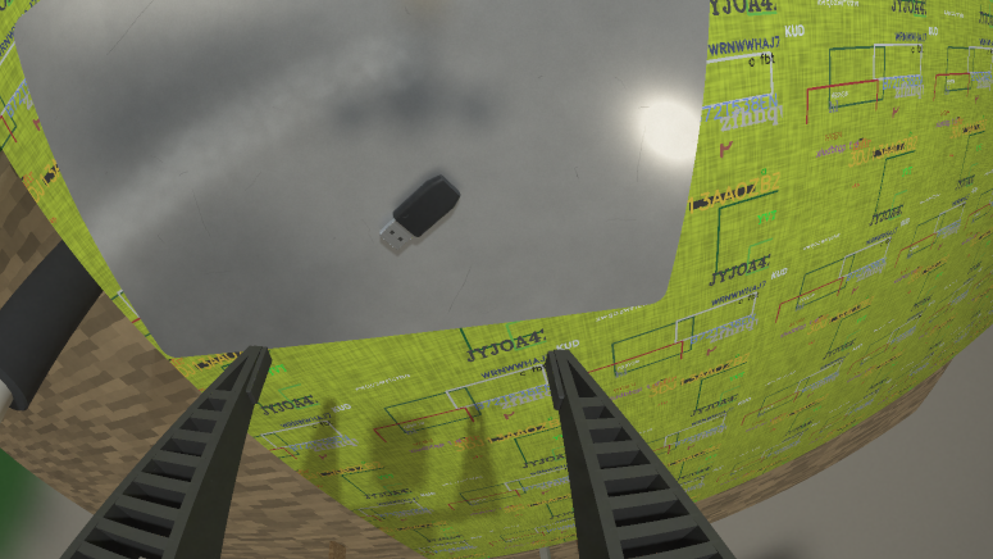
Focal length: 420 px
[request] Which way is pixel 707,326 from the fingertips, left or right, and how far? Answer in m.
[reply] Right: 0.193 m.
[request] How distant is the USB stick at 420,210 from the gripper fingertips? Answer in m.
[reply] Around 0.093 m.
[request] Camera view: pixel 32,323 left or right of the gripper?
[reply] Left.
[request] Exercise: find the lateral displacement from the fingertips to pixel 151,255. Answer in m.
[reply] Left: 0.155 m.
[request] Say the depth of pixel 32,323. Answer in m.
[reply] Around 0.279 m.
